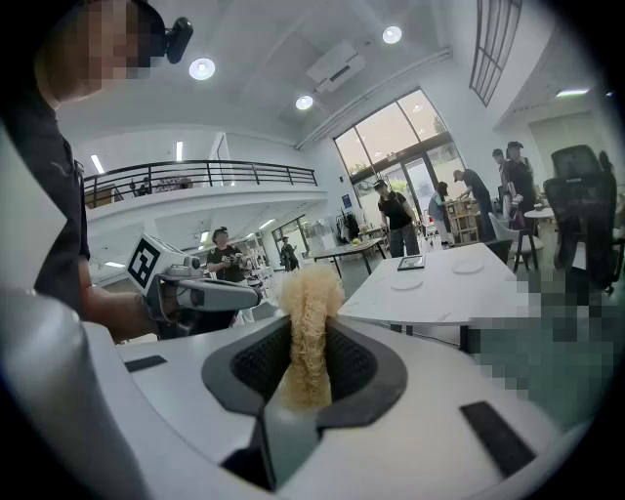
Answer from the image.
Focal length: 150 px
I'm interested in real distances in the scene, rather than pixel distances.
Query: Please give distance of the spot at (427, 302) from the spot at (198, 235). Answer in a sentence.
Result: The actual distance between the spot at (427, 302) and the spot at (198, 235) is close to 5.34m.
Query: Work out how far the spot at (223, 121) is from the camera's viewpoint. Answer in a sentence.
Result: The range from the camera to the spot at (223, 121) is 3.02m.
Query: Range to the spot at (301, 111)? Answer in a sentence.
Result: In camera coordinates, the spot at (301, 111) has a depth of 4.13m.
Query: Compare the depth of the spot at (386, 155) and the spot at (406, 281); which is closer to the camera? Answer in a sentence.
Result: In the comparison between the spot at (386, 155) and the spot at (406, 281), the closer to the camera is the spot at (406, 281).
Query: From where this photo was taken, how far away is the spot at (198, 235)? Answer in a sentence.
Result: From where the picture was taken, the spot at (198, 235) is about 4.01m away.
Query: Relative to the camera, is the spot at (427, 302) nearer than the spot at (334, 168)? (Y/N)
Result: Y
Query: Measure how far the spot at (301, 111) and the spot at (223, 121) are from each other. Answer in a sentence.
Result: The real-world distance between the spot at (301, 111) and the spot at (223, 121) is approximately 2.70m.
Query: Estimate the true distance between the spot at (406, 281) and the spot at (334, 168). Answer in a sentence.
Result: The direct distance between the spot at (406, 281) and the spot at (334, 168) works out to 5.21m.
